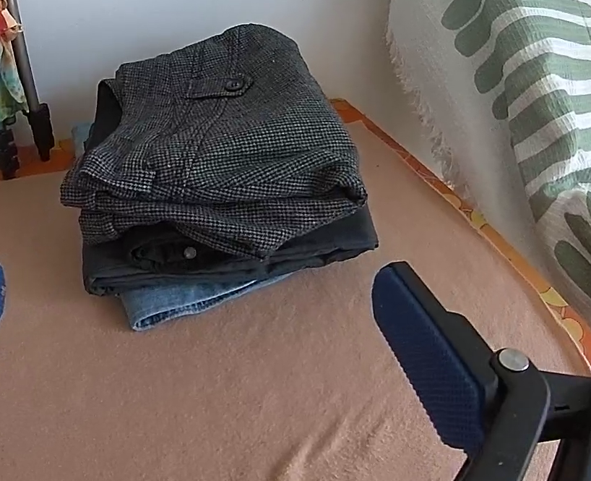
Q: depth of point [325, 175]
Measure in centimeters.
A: 32.2 cm.
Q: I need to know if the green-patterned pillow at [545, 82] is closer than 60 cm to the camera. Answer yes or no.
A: Yes.
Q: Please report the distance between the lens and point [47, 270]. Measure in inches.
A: Point [47, 270] sits about 14.1 in away.
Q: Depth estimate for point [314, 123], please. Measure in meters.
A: 0.336 m or so.
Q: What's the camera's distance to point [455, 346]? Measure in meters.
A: Approximately 0.085 m.
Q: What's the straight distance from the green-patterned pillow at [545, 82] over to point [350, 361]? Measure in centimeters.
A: About 36.3 cm.
